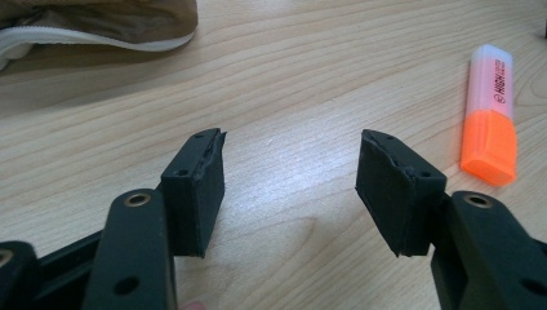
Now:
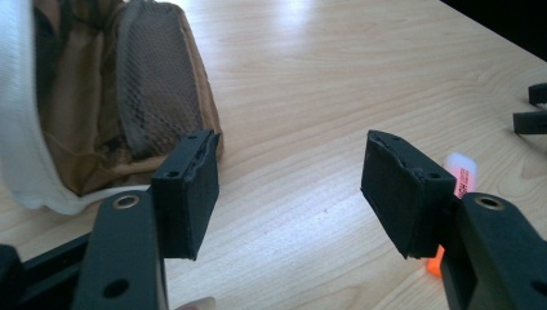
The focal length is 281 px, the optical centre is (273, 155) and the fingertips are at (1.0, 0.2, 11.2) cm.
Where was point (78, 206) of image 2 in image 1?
out of view
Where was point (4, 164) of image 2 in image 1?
out of view
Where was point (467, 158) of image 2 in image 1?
[501, 50]
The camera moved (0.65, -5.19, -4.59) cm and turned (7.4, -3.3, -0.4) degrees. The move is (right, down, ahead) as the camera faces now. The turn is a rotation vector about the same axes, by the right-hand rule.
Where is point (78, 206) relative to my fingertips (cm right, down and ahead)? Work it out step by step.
Same point in image 1: out of view, so can't triangulate
Depth by eye ~ 16.6 cm
Right of the camera ~ -11.7 cm
Down from the camera ~ 3.0 cm
From the fingertips = (right, down, depth) - fingertips = (-11.7, 3.0, 16.6) - (1.0, 0.2, 11.2) = (-12.7, 2.8, 5.4) cm
Between the fingers? no
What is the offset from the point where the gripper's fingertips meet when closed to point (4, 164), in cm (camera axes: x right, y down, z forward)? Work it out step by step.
Same point in image 1: out of view, so can't triangulate
Depth by eye ~ 12.9 cm
Right of the camera ~ -12.5 cm
Down from the camera ~ 0.4 cm
From the fingertips = (right, down, depth) - fingertips = (-12.5, 0.4, 12.9) - (1.0, 0.2, 11.2) = (-13.5, 0.2, 1.7) cm
Between the fingers? no
